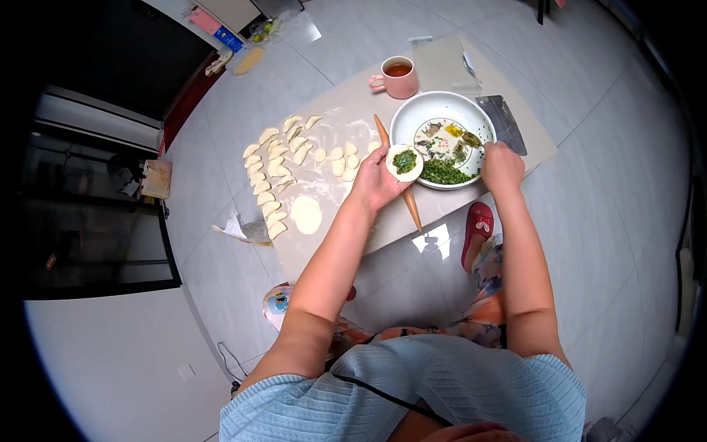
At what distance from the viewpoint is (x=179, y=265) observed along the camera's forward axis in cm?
128.8

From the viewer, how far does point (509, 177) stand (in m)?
0.31

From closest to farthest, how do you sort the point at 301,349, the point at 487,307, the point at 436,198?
the point at 301,349, the point at 487,307, the point at 436,198

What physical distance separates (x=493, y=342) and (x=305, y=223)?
1.736 feet

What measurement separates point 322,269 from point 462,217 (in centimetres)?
63.6

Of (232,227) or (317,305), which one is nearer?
(317,305)

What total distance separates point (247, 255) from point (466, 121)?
1099 mm

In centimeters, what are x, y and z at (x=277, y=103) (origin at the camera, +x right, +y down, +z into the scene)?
(-49.1, -71.8, 111.4)

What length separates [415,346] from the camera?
1.070 ft

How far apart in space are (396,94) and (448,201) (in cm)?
31.3

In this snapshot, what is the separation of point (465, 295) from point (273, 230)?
2.398ft

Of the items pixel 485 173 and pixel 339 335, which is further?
pixel 339 335

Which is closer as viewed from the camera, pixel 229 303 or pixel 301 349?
pixel 301 349

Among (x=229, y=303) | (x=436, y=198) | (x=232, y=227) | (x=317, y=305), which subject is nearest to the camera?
(x=317, y=305)

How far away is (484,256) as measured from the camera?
62.2 centimetres

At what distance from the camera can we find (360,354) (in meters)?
0.30

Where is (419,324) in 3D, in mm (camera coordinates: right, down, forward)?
(231, 391, 842)

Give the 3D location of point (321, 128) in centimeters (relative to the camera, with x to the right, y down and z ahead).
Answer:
(-11.6, -28.2, 59.7)

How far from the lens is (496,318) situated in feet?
1.21

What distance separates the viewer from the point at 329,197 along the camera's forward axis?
22.55 inches

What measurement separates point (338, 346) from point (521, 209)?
49.1 cm

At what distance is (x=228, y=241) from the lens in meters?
1.08

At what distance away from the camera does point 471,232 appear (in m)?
0.75
